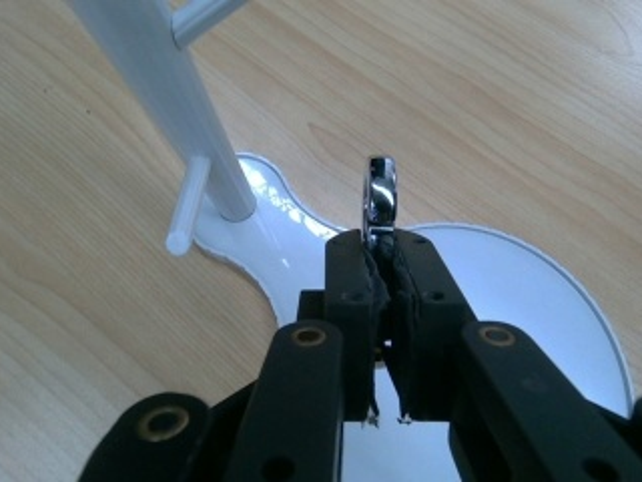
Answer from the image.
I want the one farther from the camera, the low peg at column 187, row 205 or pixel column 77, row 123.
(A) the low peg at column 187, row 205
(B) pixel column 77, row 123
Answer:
(B)
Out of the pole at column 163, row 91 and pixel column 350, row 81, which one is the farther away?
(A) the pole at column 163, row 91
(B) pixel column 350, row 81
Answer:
(B)
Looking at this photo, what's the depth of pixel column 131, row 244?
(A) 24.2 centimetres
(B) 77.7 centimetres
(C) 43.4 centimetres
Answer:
(A)
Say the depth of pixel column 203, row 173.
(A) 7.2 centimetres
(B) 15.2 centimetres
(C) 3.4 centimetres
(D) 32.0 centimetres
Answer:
(B)
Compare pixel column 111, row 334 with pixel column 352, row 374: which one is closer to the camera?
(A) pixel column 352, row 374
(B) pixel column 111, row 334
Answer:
(A)
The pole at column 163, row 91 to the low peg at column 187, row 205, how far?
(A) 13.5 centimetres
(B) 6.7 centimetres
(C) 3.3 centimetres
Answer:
(C)
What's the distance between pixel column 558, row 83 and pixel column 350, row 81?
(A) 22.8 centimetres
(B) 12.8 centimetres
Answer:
(B)
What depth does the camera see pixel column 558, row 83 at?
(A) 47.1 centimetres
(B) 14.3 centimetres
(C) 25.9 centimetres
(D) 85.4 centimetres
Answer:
(C)
